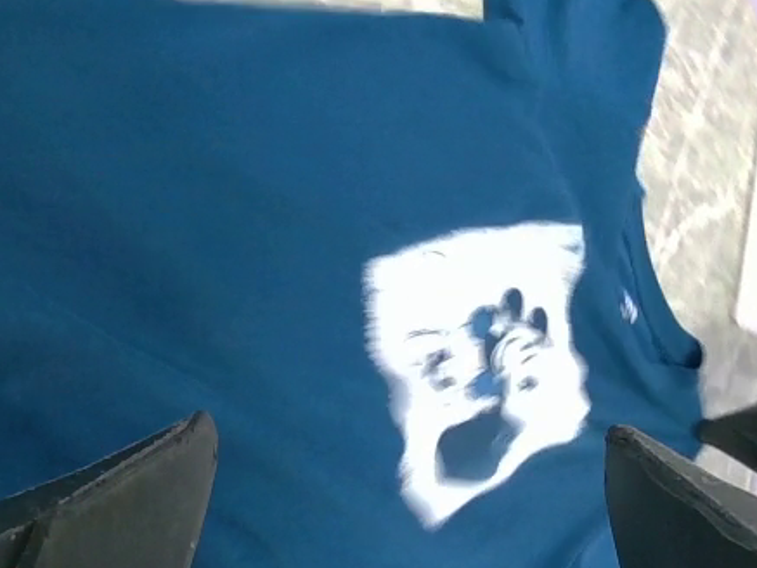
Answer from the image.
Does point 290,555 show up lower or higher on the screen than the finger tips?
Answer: Point 290,555 is lower in the picture.
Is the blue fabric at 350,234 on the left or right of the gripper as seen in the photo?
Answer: Easy: left.
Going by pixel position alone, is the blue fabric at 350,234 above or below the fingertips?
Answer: The blue fabric at 350,234 appears above the fingertips in the 2D image.
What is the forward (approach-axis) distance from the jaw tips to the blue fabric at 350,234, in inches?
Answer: Approximately 7 in.
